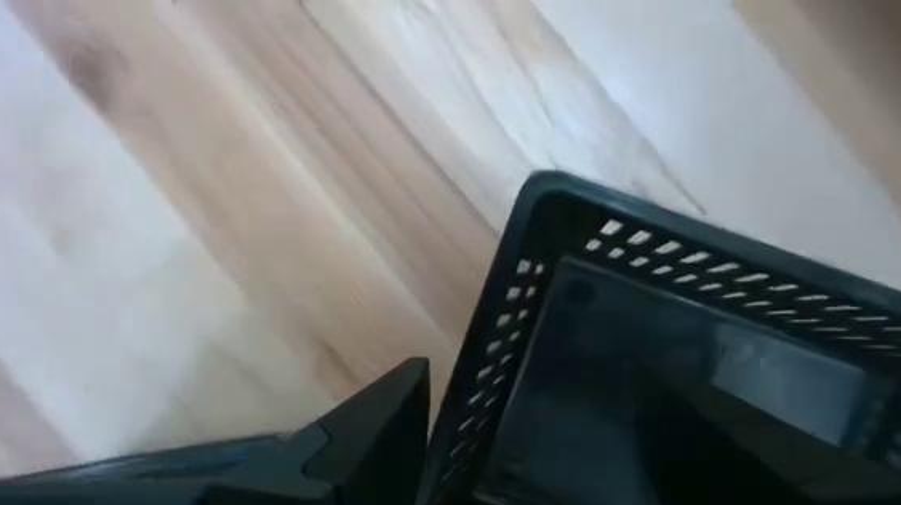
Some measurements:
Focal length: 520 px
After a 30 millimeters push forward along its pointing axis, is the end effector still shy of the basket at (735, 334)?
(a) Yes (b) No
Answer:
a
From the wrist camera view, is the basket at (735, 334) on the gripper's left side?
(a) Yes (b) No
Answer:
b
